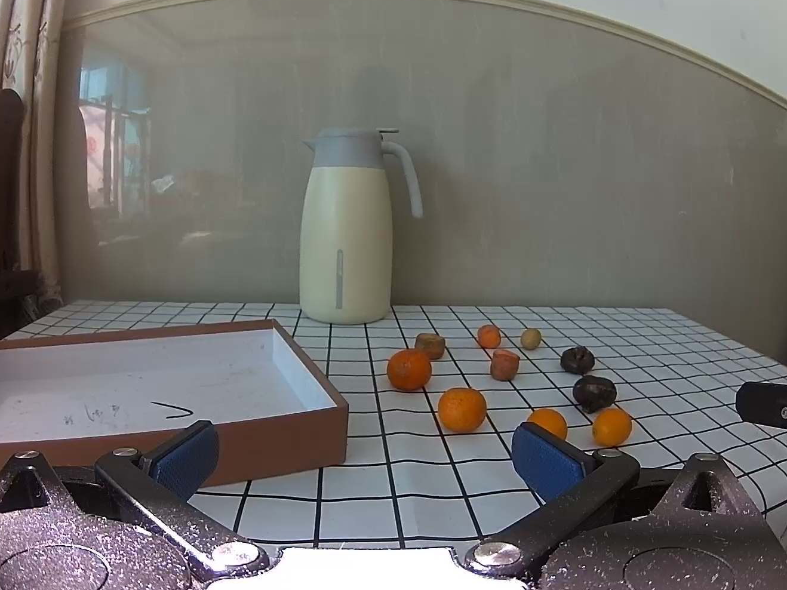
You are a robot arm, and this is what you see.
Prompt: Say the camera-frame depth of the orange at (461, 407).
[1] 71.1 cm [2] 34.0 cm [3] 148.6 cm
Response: 2

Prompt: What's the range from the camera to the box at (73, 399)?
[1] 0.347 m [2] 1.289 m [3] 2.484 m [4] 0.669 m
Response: 1

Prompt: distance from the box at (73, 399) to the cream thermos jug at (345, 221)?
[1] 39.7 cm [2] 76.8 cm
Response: 1

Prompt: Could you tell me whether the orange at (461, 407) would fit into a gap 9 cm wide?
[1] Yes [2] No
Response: 1

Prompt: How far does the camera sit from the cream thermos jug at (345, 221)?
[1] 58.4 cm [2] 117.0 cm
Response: 1

